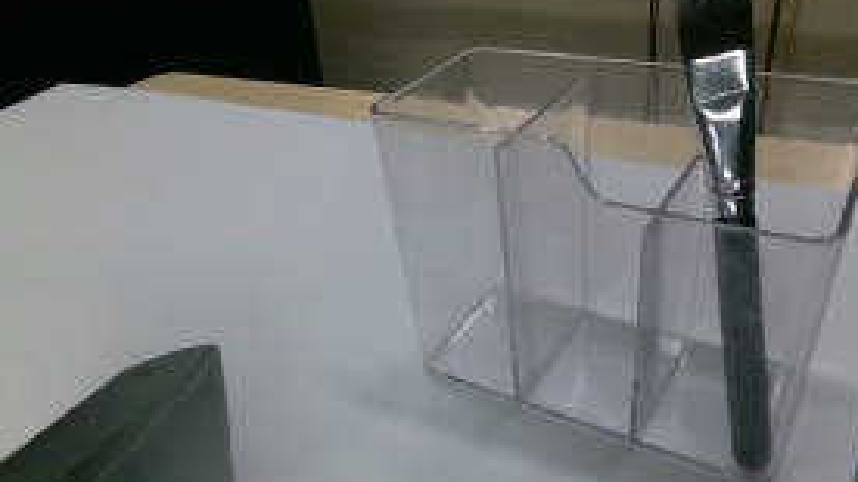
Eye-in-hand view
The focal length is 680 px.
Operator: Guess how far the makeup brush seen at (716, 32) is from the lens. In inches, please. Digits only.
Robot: 7.2
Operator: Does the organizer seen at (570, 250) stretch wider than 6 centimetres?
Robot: yep
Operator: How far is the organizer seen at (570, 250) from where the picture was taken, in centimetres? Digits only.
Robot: 18.2
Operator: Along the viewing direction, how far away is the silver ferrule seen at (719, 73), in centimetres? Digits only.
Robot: 18.6
